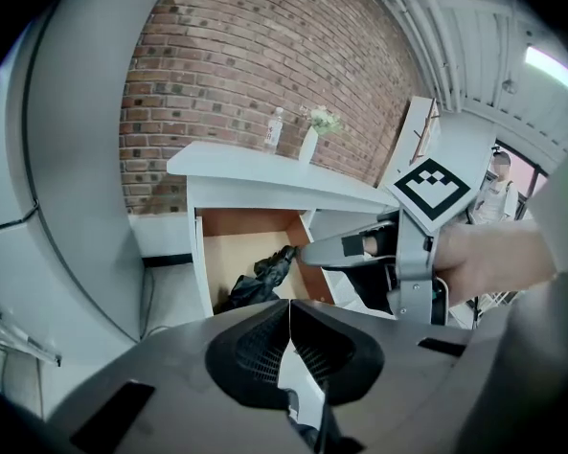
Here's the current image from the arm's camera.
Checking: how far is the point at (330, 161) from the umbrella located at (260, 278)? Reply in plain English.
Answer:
The vector from the point at (330, 161) to the umbrella located at (260, 278) has a length of 39.7 inches.
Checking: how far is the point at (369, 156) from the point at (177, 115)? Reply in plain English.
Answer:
The vector from the point at (369, 156) to the point at (177, 115) has a length of 57.8 inches.
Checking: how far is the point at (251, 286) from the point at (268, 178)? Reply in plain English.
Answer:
The vector from the point at (251, 286) to the point at (268, 178) has a length of 8.5 inches.
